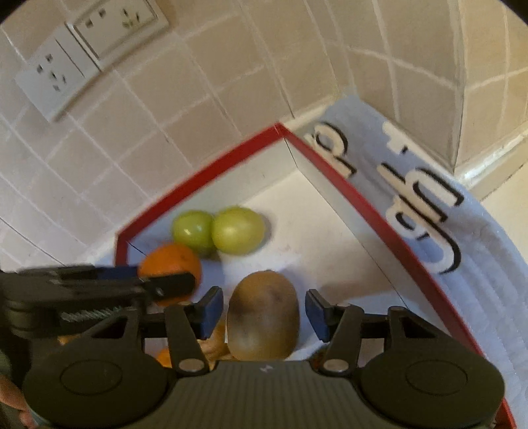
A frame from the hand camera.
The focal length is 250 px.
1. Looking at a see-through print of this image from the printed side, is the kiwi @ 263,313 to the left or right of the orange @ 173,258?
Right
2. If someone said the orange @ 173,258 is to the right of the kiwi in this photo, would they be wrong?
Yes
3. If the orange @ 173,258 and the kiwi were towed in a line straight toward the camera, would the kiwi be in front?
Yes
